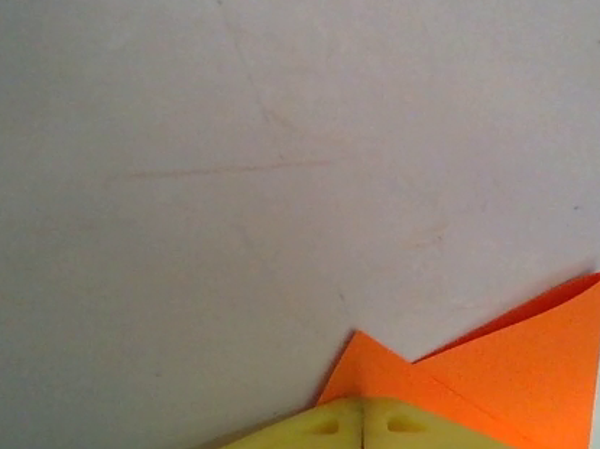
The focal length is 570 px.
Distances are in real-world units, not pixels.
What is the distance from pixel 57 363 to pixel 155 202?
0.068 ft

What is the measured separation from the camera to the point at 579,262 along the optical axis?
0.119m

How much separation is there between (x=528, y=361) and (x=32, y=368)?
93mm

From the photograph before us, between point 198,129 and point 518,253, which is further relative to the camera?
point 518,253

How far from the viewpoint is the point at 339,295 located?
0.085 m

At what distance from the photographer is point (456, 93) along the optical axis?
8.7cm

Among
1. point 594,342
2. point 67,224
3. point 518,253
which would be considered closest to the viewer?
point 67,224

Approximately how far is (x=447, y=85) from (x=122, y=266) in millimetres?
54

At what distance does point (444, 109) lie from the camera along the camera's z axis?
0.087m

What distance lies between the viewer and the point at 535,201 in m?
0.105

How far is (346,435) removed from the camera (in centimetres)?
7.6

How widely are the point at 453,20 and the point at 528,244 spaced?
4.7 centimetres

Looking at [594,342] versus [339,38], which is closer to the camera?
[339,38]

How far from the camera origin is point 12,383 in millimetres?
64

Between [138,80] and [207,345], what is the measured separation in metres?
0.034

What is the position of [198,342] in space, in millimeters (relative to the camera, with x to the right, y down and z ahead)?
(-13, 15, 75)

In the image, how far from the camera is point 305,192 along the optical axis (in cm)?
7.7

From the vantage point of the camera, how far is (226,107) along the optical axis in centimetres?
6.8

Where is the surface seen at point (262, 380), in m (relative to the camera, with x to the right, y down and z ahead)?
(-0.005, 0.022, 0.082)

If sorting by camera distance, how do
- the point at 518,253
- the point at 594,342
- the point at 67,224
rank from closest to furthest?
the point at 67,224, the point at 518,253, the point at 594,342

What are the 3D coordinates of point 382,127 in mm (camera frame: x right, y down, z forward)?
(12, -14, 81)
